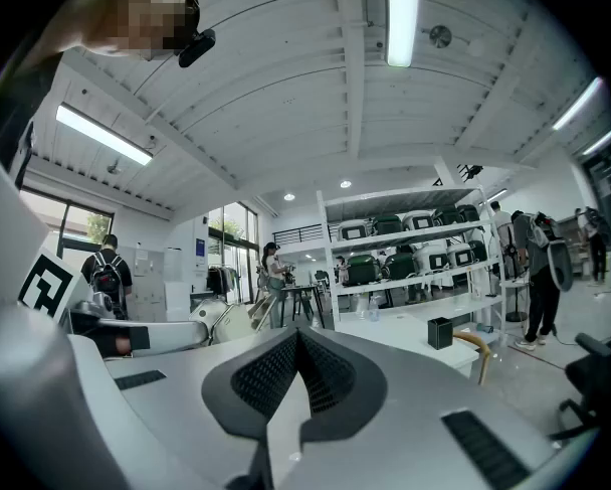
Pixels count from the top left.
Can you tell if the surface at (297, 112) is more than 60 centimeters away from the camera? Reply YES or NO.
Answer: YES
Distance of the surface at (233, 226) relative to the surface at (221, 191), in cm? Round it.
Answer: 308 centimeters
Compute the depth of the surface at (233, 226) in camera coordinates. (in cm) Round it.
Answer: 522 centimeters
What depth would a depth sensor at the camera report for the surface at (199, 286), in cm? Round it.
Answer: 319 centimeters
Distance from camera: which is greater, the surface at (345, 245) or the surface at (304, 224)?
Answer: the surface at (304, 224)
